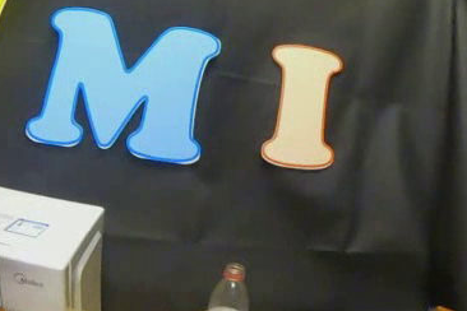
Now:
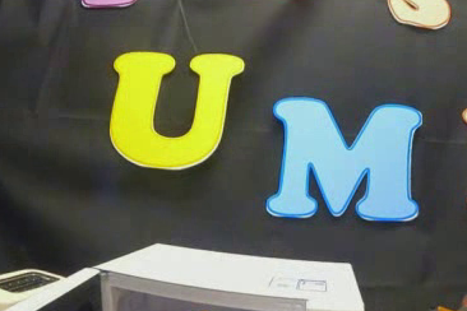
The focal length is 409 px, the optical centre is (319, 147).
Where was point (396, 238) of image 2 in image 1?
[171, 184]
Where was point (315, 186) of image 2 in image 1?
[83, 111]
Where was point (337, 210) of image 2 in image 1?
[104, 142]
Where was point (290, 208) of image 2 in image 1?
[51, 134]
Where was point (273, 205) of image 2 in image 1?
[34, 129]
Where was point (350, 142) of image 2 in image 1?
[130, 64]
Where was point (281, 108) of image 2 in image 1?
[60, 18]
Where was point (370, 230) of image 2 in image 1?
[141, 170]
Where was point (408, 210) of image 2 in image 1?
[188, 152]
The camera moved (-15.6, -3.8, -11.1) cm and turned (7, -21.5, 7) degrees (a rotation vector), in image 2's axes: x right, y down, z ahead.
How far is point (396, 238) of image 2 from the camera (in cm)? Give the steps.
Match in image 1: (171, 184)
Lens distortion: too large to triangulate
Depth by eye ~ 87.1 cm
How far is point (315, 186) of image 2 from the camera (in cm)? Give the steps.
Match in image 1: (83, 111)
Lens distortion: too large to triangulate
Depth by eye ~ 88.2 cm
